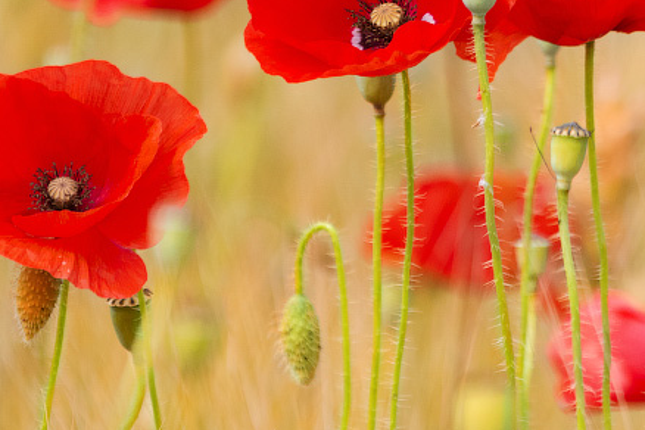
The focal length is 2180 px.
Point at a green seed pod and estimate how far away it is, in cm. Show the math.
Location: (301, 339)
Opposite edges: (298, 295), (304, 385)
Size in pixels = sqrt((304 - 298)**2 + (385 - 295)**2) = 90 px
Actual size ~ 2.5 cm
Distance = focal length * actual size / size in pixels = 2180 * 2.5 / 90 = 60.6 cm
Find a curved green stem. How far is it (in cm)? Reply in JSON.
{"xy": [491, 234], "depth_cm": 57.1}
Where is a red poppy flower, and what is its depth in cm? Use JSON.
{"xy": [65, 171], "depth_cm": 63.3}
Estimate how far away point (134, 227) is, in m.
0.60
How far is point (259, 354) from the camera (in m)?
0.78
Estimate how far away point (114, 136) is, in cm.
61.8
